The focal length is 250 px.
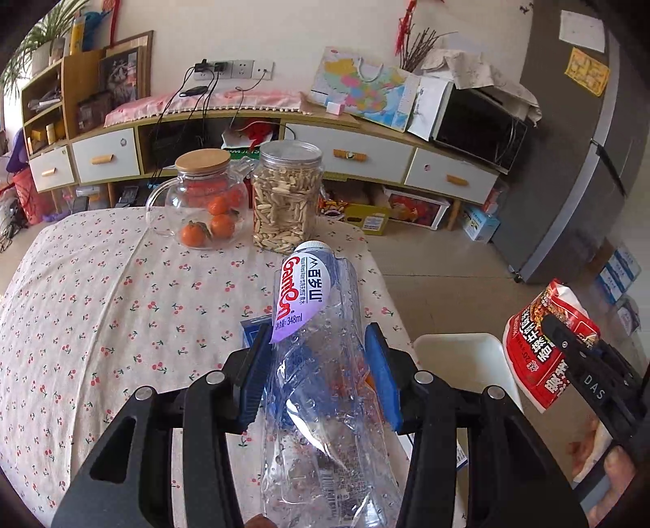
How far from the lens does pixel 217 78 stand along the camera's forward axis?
72.3cm

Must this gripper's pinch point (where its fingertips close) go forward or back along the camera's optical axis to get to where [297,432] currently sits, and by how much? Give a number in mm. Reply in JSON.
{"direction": "back", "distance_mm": 53}

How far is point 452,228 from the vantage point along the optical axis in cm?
117.4

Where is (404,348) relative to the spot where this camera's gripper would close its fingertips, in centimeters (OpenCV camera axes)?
(10.9, 6.8, 16.9)

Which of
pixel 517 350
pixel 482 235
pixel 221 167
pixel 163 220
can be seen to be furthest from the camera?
pixel 482 235

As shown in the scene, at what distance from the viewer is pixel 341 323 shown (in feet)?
0.379

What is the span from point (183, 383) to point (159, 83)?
1.199 metres

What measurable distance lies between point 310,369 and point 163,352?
0.228 m

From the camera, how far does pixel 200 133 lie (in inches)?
30.64

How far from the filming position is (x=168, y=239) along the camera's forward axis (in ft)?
1.170

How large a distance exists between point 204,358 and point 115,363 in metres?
0.118

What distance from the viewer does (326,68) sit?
77.7cm

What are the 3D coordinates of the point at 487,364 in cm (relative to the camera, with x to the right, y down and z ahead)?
(33.7, 19.3, 39.4)

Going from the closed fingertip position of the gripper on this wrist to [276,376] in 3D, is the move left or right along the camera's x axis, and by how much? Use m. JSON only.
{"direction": "left", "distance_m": 0.018}

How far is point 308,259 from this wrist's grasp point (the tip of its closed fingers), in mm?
41

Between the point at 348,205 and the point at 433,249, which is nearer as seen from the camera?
the point at 348,205

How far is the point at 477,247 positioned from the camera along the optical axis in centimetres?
111.2

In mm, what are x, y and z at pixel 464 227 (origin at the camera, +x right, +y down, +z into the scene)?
(799, -228, 1214)

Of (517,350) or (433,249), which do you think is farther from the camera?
(433,249)

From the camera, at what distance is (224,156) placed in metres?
0.316

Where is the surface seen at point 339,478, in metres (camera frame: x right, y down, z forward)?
(0.007, 0.072, 0.064)

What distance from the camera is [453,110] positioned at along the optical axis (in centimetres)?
66.1

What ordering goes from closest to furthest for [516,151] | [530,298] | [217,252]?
[217,252] → [516,151] → [530,298]

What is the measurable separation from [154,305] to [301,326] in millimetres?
264

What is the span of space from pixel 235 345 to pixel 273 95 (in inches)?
32.79

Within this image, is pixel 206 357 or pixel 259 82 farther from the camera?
pixel 259 82

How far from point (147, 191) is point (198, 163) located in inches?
30.33
